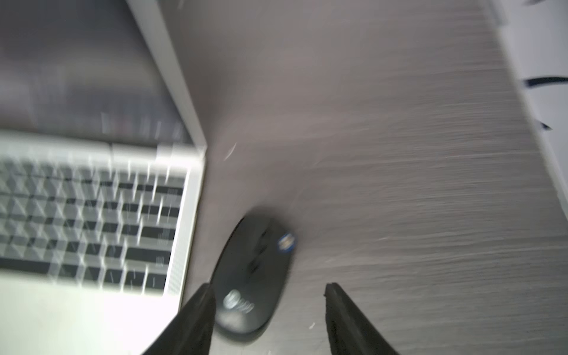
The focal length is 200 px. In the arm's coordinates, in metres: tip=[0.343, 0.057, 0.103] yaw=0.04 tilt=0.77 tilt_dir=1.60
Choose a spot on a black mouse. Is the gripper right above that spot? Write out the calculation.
Black mouse: at (249, 276)
Where the gripper would land: (273, 272)
Error right in the image ≈ -0.020 m
Error up in the image ≈ -0.003 m
Image right, in the arm's axes = (cos(yaw), sin(yaw)) = (cos(0.04), sin(0.04)) = (0.999, 0.040)
Image up, in the arm's axes = (-sin(yaw), cos(yaw)) = (-0.040, 0.999)
Move = error right * image right + error up * image up = -0.020 * (0.999, 0.040) + (-0.003) * (-0.040, 0.999) = (-0.020, -0.004) m
Target = tip + move = (0.343, 0.057) + (-0.020, -0.004) = (0.323, 0.053) m
Distance to move = sqrt((-0.020)^2 + (-0.004)^2) = 0.02040 m
Lined up (within 0.02 m)? 0.02040 >= 0.02, so no
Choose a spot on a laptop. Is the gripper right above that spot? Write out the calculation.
Laptop: at (103, 141)
Where the gripper would land: (273, 272)
Error right in the image ≈ -0.175 m
Error up in the image ≈ 0.114 m
Image right, in the arm's axes = (cos(yaw), sin(yaw)) = (cos(0.04), sin(0.04)) = (0.999, 0.040)
Image up, in the arm's axes = (-sin(yaw), cos(yaw)) = (-0.040, 0.999)
Move = error right * image right + error up * image up = -0.175 * (0.999, 0.040) + 0.114 * (-0.040, 0.999) = (-0.179, 0.107) m
Target = tip + move = (0.343, 0.057) + (-0.179, 0.107) = (0.164, 0.164) m
Distance to move = sqrt((-0.179)^2 + 0.107^2) = 0.209 m
Lined up (within 0.02 m)? 0.209 >= 0.02, so no
